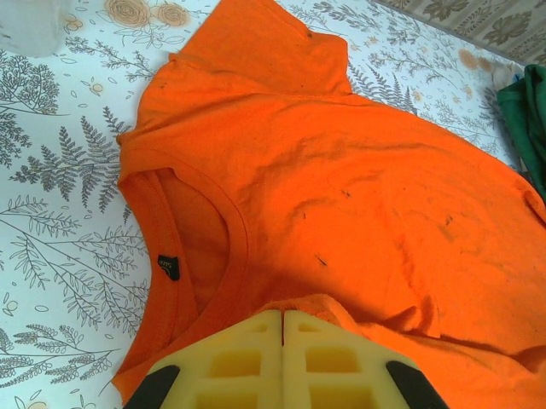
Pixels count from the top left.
Input: Could you estimate how far the point at (x=200, y=378) is from the camera? Tell me briefly.
Output: About 6.0 centimetres from the camera.
Input: Could you estimate how far the point at (x=158, y=43) is from the camera? Tell me briefly.
Output: About 31.6 centimetres from the camera.
Input: Could you estimate how far the point at (x=375, y=249) is from the camera? Tell me briefly.
Output: About 34.1 centimetres from the camera.
Input: Could you estimate how far the point at (x=488, y=239) is from the camera? Tell me briefly.
Output: About 41.3 centimetres from the camera.
